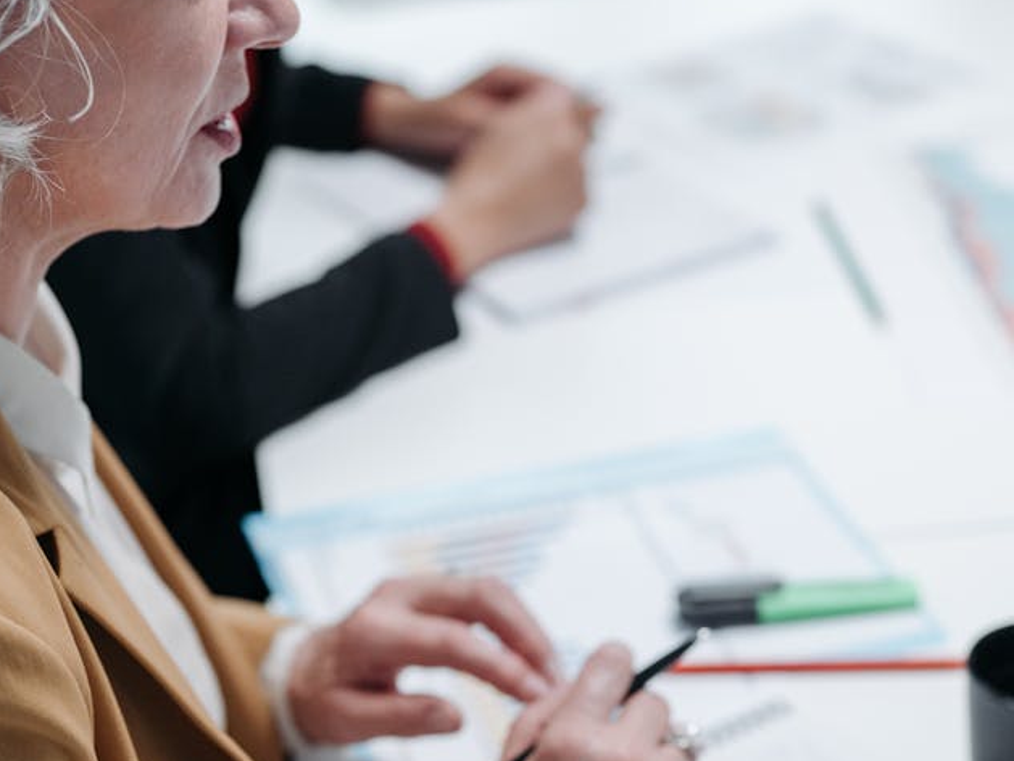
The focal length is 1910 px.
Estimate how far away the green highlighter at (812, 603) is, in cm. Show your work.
Opposite edges: (676, 609), (914, 588)
Actual size ≈ 15.5 cm
Size in the image = √((914 - 676)² + (609 - 588)²) = 239 px
Depth = focal length × actual size / size in the image = 1910 × 15.5 / 239 = 123.9 cm
